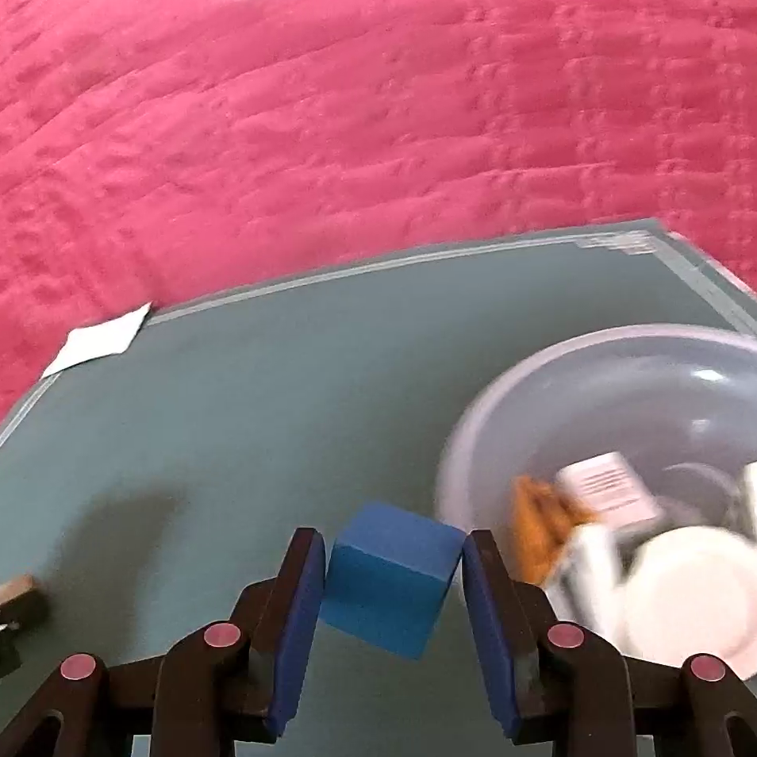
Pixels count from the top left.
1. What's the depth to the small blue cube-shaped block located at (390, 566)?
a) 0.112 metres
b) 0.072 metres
a
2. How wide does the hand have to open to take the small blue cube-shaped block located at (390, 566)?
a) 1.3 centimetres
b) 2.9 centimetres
b
